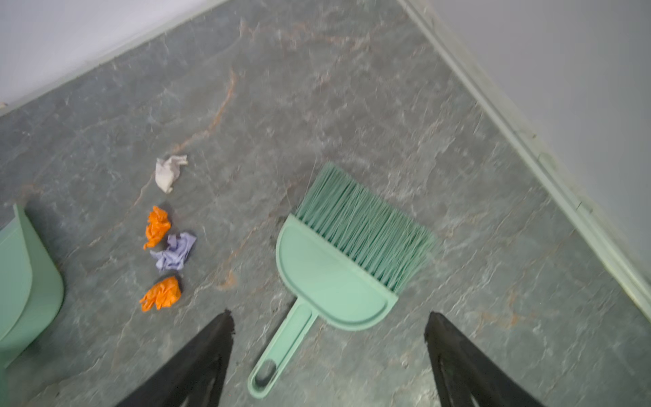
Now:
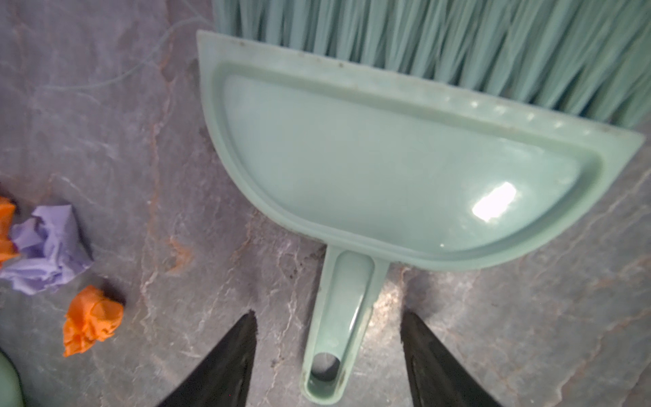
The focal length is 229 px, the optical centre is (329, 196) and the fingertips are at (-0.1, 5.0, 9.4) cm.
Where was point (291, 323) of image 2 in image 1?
[260, 338]
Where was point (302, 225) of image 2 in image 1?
[291, 286]
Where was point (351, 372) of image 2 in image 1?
[277, 379]
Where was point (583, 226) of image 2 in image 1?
[388, 330]
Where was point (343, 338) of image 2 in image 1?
[282, 353]
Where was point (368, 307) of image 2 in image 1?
[301, 337]
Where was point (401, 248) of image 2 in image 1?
[323, 311]
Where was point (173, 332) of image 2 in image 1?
[193, 322]
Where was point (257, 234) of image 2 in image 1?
[269, 285]
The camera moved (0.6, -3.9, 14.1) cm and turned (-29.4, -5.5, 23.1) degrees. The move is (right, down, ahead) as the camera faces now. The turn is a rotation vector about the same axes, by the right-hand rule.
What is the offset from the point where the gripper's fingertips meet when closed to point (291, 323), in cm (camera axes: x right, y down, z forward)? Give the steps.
Match in image 1: (260, 338)
Lens distortion: small
Corrected for the turn = (260, 338) rotated by (29.4, 5.5, -23.1) degrees = (321, 216)
Shift in y = 216 - 323 = -107 px
Pixels from centre = 216 - 196 = 20 px
Depth = (focal length * move down - pixels from centre * move ahead) / shift = (229 * (-3.9) - 20 * 14.1) / (-107) = (-893.1 - 282) / (-107) = -1175.1 / (-107) = 11.0 cm
Right of the camera ≈ -1.8 cm
Down from the camera ≈ 5.8 cm
From the fingertips = (right, down, depth) - fingertips = (-1.8, 5.8, 11.0) - (-0.1, 5.0, 9.4) = (-1.7, 0.8, 1.6) cm
Between the fingers? maybe
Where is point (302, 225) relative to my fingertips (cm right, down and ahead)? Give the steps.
Match in image 1: (291, 286)
Lens distortion: small, but non-square pixels can throw off triangulation
Depth by eye ≈ 8.0 cm
Right of the camera = (x - centre x) * depth / focal length = (302 - 329) * 8.0 / 229 = -0.9 cm
Down from the camera = (y - centre y) * depth / focal length = (225 - 196) * 8.0 / 229 = 1.0 cm
From the fingertips = (right, down, depth) - fingertips = (-0.9, 1.0, 8.0) - (-0.1, 5.0, 9.4) = (-0.8, -4.0, -1.4) cm
Between the fingers? no
